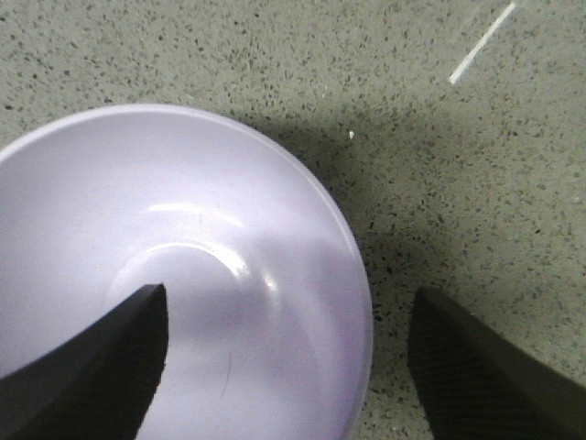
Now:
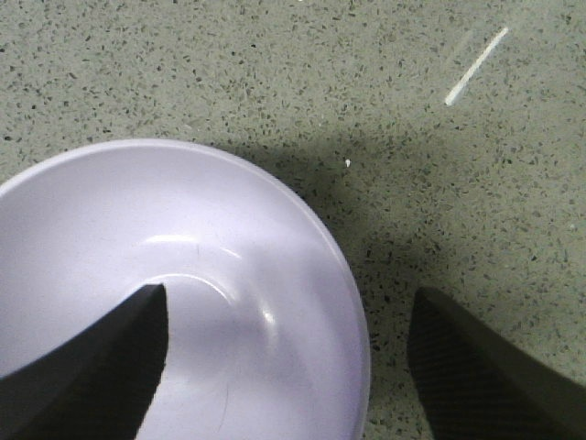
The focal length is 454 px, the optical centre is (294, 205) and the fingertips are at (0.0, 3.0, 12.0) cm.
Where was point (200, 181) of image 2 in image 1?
[203, 148]
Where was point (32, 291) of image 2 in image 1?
[33, 259]
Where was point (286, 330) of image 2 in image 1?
[288, 300]
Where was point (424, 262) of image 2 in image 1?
[427, 234]
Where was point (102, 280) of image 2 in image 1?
[104, 248]
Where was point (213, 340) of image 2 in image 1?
[216, 309]
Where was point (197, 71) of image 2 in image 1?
[199, 41]
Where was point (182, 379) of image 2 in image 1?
[185, 347]
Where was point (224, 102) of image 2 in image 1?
[227, 72]
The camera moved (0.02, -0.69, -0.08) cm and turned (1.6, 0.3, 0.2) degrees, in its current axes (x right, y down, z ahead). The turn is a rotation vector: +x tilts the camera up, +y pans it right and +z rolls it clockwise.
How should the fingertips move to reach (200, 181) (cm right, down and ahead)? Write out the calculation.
Match in image 1: (203, 148)
Lens distortion: small
With the camera's turn undone = (203, 148) rotated by (-1.6, -0.3, -0.2) degrees = (201, 161)
Disparity in y = 161 − 181 = -20 px
Pixels from centre = 161 − 205 = -44 px
Depth = (focal length × move down − pixels from centre × move ahead) / disparity = (454 × (-0.69) − (-44) × (-0.08)) / (-20) = (-313.26 − 3.52) / (-20) = -316.78 / (-20) = 15.8 cm
Right of the camera = (x − centre x) × depth / focal length = (200 − 294) × 15.8 / 454 = -3.3 cm
Down from the camera = (y − centre y) × depth / focal length = (181 − 205) × 15.8 / 454 = -0.8 cm
Offset = (right, down, depth) − fingertips = (-3.3, -0.8, 15.8) − (0.0, 3.0, 12.0) = (-3.3, -3.8, 3.8) cm
Between the fingers? no
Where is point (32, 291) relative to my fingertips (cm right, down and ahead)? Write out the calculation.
Match in image 1: (33, 259)
Lens distortion: small
With the camera's turn undone = (33, 259) rotated by (-1.6, -0.3, -0.2) degrees = (29, 273)
Disparity in y = 273 − 291 = -18 px
Pixels from centre = 273 − 205 = 68 px
Depth = (focal length × move down − pixels from centre × move ahead) / disparity = (454 × (-0.69) − 68 × (-0.08)) / (-18) = (-313.26 − (-5.44)) / (-18) = -307.82 / (-18) = 17.1 cm
Right of the camera = (x − centre x) × depth / focal length = (32 − 294) × 17.1 / 454 = -9.9 cm
Down from the camera = (y − centre y) × depth / focal length = (291 − 205) × 17.1 / 454 = 3.2 cm
Offset = (right, down, depth) − fingertips = (-9.9, 3.2, 17.1) − (0.0, 3.0, 12.0) = (-9.9, 0.2, 5.1) cm
Between the fingers? no
